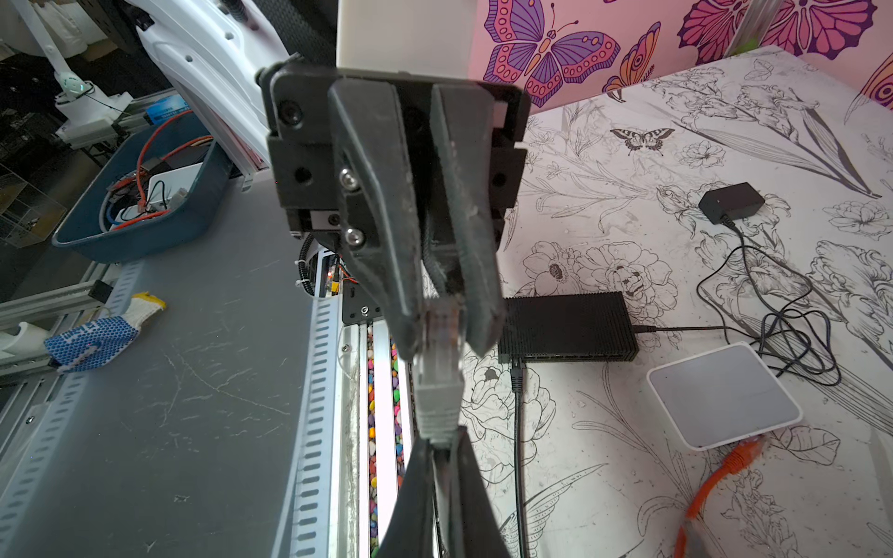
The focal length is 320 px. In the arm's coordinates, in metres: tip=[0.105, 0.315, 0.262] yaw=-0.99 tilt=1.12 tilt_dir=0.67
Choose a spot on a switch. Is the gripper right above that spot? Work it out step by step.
Switch: pixel (565, 326)
Spot straight below the gripper: (434, 451)
Offset right in the image ≈ 0.103 m
Offset up in the image ≈ 0.144 m
Image right, in the arm's axes = (cos(yaw), sin(yaw)) = (cos(-0.99), sin(-0.99)) = (0.549, -0.836)
Image up, in the arm's axes = (-sin(yaw), cos(yaw)) = (0.836, 0.549)
Move = offset right × image right + offset up × image up = 0.103 × (0.549, -0.836) + 0.144 × (0.836, 0.549) = (0.177, -0.007) m
Goal = tip + move = (0.105, 0.315) + (0.177, -0.007) = (0.282, 0.308) m
Length of the move = √(0.177² + (-0.007)²) = 0.177 m
Lined up (within 0.02 m)? 0.177 ≥ 0.02, so no
